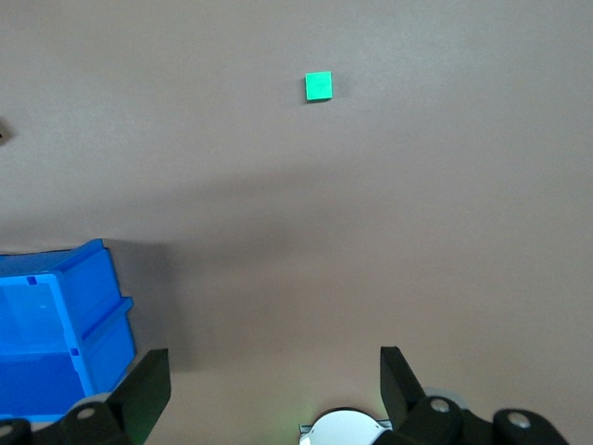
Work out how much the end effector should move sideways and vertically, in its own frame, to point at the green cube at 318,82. right: 4.1cm, up: 21.6cm
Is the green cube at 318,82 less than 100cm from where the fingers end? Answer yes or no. yes
